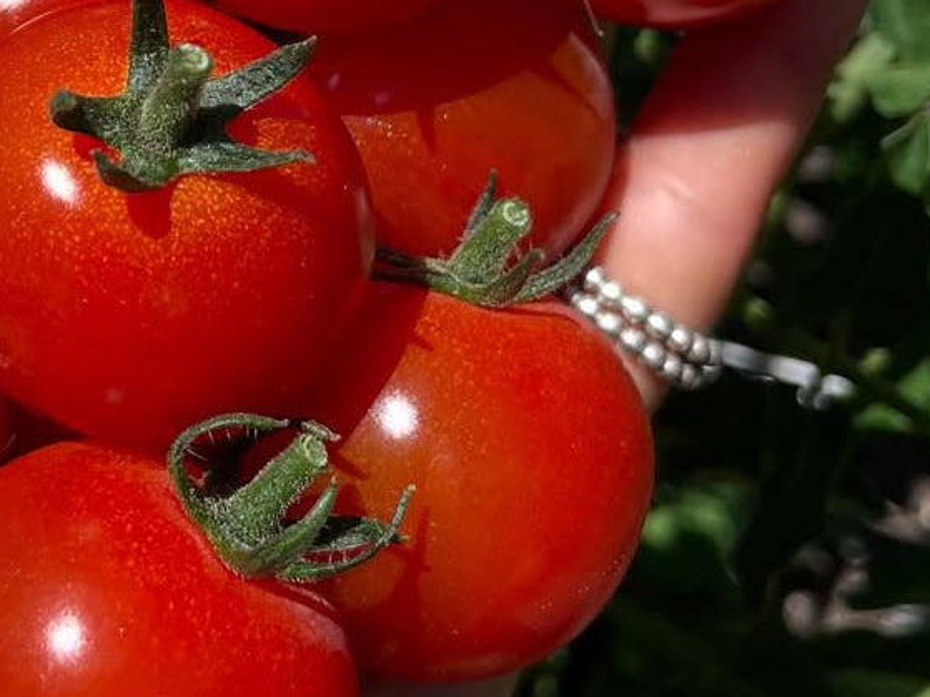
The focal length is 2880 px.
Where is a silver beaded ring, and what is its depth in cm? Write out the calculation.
Location: (689, 346)
Opposite edges: (564, 296), (850, 395)
Size in the image = sqrt((850 - 564)^2 + (395 - 296)^2) = 303 px
True size: about 2.3 cm
Distance = focal length * true size / size in the image = 2880 * 2.3 / 303 = 21.9 cm
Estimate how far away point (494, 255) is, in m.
0.192
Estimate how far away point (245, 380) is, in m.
0.184
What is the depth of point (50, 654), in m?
0.179
